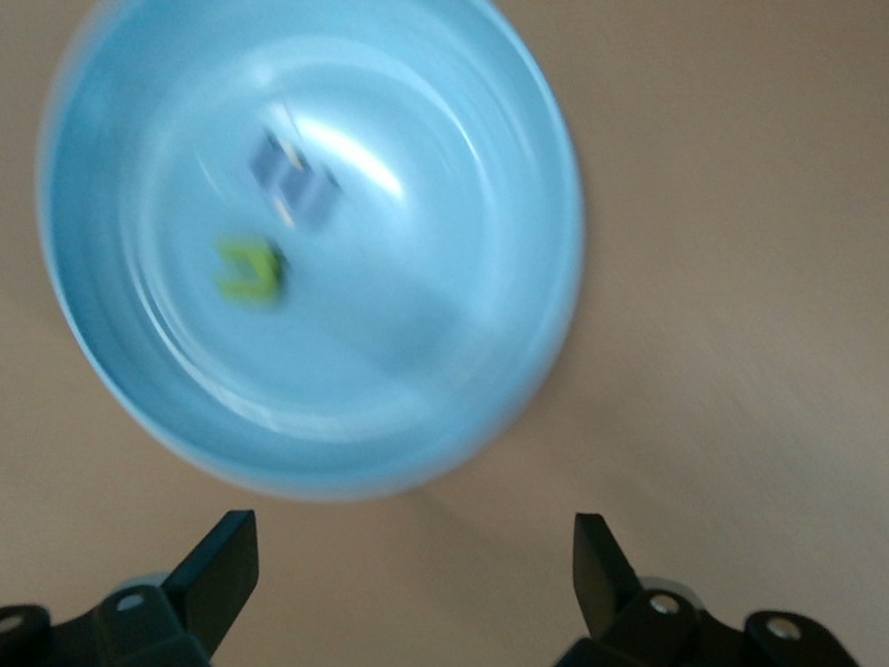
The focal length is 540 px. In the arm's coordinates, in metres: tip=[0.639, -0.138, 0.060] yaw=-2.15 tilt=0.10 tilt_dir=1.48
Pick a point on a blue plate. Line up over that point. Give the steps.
Blue plate: at (417, 389)
Going straight down, the gripper lands at: (438, 466)
Offset right in the picture ≈ -0.006 m
Offset up in the picture ≈ 0.036 m
Picture right, in the arm's axes = (cos(yaw), sin(yaw)) = (cos(-2.15), sin(-2.15)) = (-0.547, -0.837)
Picture up, in the arm's axes = (-sin(yaw), cos(yaw)) = (0.837, -0.547)
Move = offset right · picture right + offset up · picture up = -0.006 · (-0.547, -0.837) + 0.036 · (0.837, -0.547) = (0.033, -0.015) m
Target = tip + move = (0.639, -0.138) + (0.033, -0.015) = (0.672, -0.153) m
Length of the move = √(0.033² + (-0.015)²) = 0.036 m
Lined up before moving (within 0.02 m)? 0.036 ≥ 0.02, so no
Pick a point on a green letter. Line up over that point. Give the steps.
Green letter: at (250, 268)
Going straight down, the gripper lands at: (438, 466)
Offset right in the picture ≈ -0.071 m
Offset up in the picture ≈ 0.084 m
Picture right, in the arm's axes = (cos(yaw), sin(yaw)) = (cos(-2.15), sin(-2.15)) = (-0.547, -0.837)
Picture up, in the arm's axes = (-sin(yaw), cos(yaw)) = (0.837, -0.547)
Move = offset right · picture right + offset up · picture up = -0.071 · (-0.547, -0.837) + 0.084 · (0.837, -0.547) = (0.109, 0.013) m
Target = tip + move = (0.639, -0.138) + (0.109, 0.013) = (0.748, -0.125) m
Length of the move = √(0.109² + 0.013²) = 0.110 m
Lined up before moving (within 0.02 m)? 0.110 ≥ 0.02, so no
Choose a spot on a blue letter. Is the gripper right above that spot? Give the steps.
Blue letter: at (292, 174)
Going straight down, the gripper lands at: (438, 466)
Offset right in the picture ≈ -0.052 m
Offset up in the picture ≈ 0.119 m
Picture right, in the arm's axes = (cos(yaw), sin(yaw)) = (cos(-2.15), sin(-2.15)) = (-0.547, -0.837)
Picture up, in the arm's axes = (-sin(yaw), cos(yaw)) = (0.837, -0.547)
Move = offset right · picture right + offset up · picture up = -0.052 · (-0.547, -0.837) + 0.119 · (0.837, -0.547) = (0.128, -0.022) m
Target = tip + move = (0.639, -0.138) + (0.128, -0.022) = (0.767, -0.160) m
Length of the move = √(0.128² + (-0.022)²) = 0.130 m
Lined up (within 0.02 m)? 0.130 ≥ 0.02, so no
